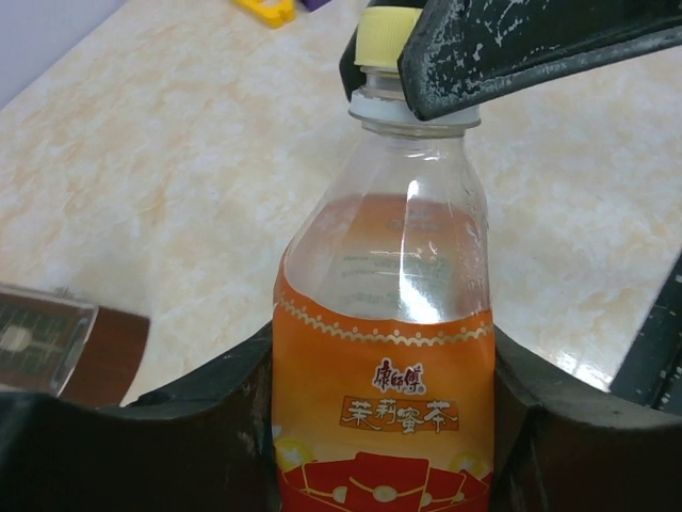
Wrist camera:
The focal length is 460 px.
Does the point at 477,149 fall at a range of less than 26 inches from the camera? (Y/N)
Y
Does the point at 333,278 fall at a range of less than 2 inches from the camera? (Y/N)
N
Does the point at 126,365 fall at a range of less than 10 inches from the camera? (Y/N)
N
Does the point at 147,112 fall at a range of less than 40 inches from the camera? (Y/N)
Y
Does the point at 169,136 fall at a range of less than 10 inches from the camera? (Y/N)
N
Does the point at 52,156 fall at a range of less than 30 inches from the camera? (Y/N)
Y
